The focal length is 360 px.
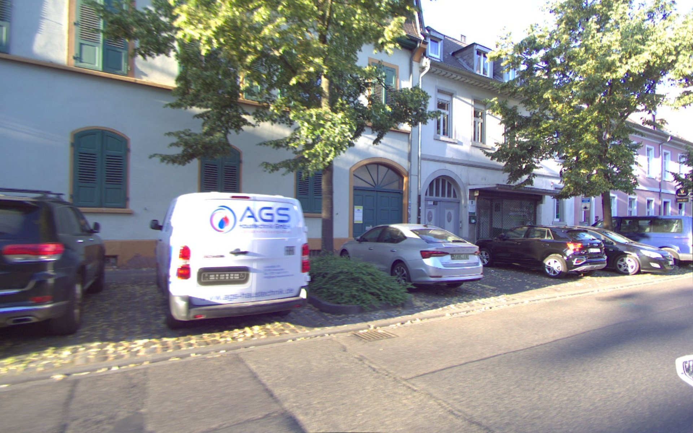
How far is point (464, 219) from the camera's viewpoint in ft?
56.1

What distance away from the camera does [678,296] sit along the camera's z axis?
299 inches

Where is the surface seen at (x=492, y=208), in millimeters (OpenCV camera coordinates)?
(7843, -571, 19382)

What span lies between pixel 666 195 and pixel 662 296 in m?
29.0

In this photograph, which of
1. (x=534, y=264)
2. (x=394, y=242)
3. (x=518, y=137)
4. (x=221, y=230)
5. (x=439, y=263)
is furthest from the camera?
(x=518, y=137)

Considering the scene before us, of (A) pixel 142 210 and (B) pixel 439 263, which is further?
(A) pixel 142 210

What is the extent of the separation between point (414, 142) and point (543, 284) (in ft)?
27.5

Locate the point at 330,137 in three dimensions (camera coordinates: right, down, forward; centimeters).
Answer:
(-36, -153, 695)

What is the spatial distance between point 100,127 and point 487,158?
15948mm

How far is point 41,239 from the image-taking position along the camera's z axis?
13.2 ft

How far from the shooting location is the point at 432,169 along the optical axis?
1603cm

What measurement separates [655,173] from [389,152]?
26.2 meters

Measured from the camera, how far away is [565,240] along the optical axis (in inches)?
402

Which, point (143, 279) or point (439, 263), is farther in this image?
point (143, 279)

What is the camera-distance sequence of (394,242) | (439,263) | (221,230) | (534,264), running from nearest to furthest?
(221,230)
(439,263)
(394,242)
(534,264)

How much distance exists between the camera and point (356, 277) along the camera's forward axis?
660 cm

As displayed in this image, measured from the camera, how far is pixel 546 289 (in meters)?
8.30

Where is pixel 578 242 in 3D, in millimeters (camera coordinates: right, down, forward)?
(6582, 641, 10227)

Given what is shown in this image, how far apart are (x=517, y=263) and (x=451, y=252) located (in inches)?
266

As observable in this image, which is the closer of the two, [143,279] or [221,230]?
[221,230]

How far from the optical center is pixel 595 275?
10376mm

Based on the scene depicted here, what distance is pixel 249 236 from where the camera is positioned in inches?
183

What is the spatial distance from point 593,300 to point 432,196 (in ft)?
31.5
